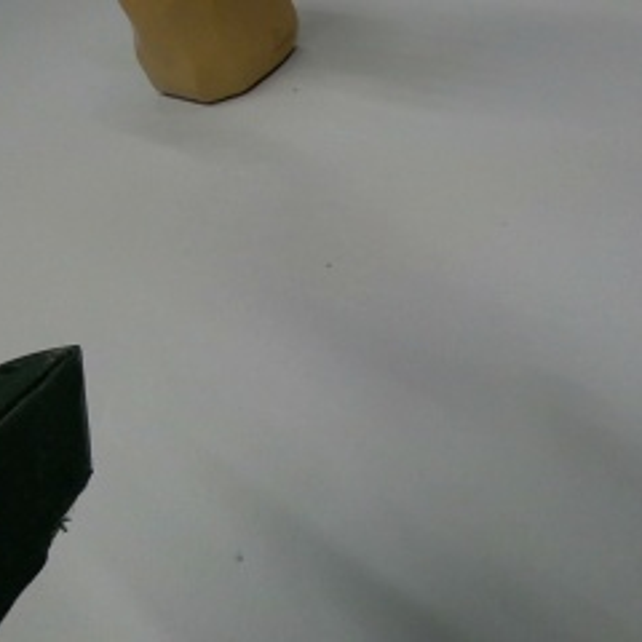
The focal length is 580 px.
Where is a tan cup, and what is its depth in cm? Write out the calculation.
Position in the image: (212, 44)
Endpoints: (137, 52), (290, 52)
Span in the image = 290 - 137 = 153 px
True span ≈ 7.6 cm
Depth = focal length · true span / span in the image = 580 · 7.6 / 153 = 28.8 cm
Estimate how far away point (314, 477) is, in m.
0.151
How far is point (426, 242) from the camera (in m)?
0.198
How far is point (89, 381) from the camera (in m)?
0.191
